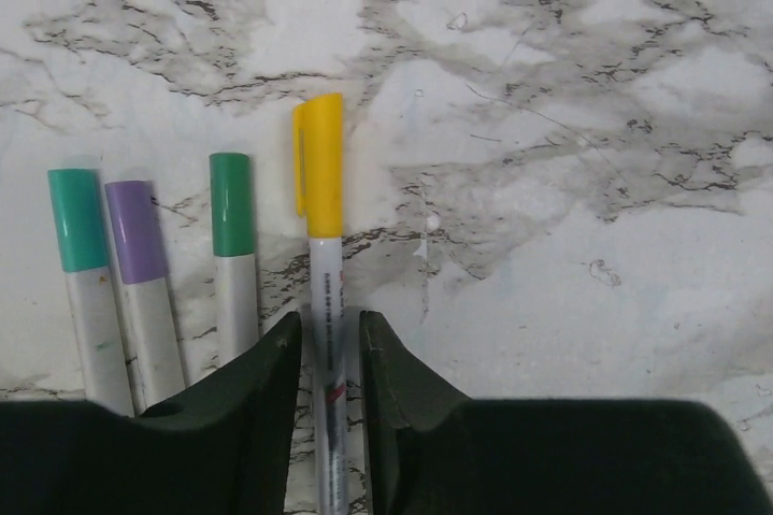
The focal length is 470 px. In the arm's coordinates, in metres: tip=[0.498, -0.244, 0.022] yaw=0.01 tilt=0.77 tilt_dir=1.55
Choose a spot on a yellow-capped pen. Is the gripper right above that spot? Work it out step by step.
Yellow-capped pen: pixel (327, 280)
Spot straight below the gripper: (331, 321)
Offset right in the picture ≈ -0.001 m
Offset up in the picture ≈ 0.014 m
Picture right, in the arm's axes = (cos(yaw), sin(yaw)) = (cos(0.01), sin(0.01)) = (1.000, 0.010)
Picture up, in the arm's axes = (-sin(yaw), cos(yaw)) = (-0.010, 1.000)
Move = offset right × picture right + offset up × picture up = -0.001 × (1.000, 0.010) + 0.014 × (-0.010, 1.000) = (-0.001, 0.014) m
Target = tip + move = (0.498, -0.244) + (-0.001, 0.014) = (0.497, -0.230) m
Distance to move = √((-0.001)² + 0.014²) = 0.014 m
Lined up (within 0.02 m)? 0.014 < 0.02, so yes
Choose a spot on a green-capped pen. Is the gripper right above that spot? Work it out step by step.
Green-capped pen: pixel (237, 306)
Spot straight below the gripper: (331, 321)
Offset right in the picture ≈ -0.029 m
Offset up in the picture ≈ 0.005 m
Picture right, in the arm's axes = (cos(yaw), sin(yaw)) = (cos(0.01), sin(0.01)) = (1.000, 0.010)
Picture up, in the arm's axes = (-sin(yaw), cos(yaw)) = (-0.010, 1.000)
Move = offset right × picture right + offset up × picture up = -0.029 × (1.000, 0.010) + 0.005 × (-0.010, 1.000) = (-0.029, 0.005) m
Target = tip + move = (0.498, -0.244) + (-0.029, 0.005) = (0.469, -0.239) m
Distance to move = √((-0.029)² + 0.005²) = 0.029 m
Lined up (within 0.02 m)? 0.029 ≥ 0.02, so no
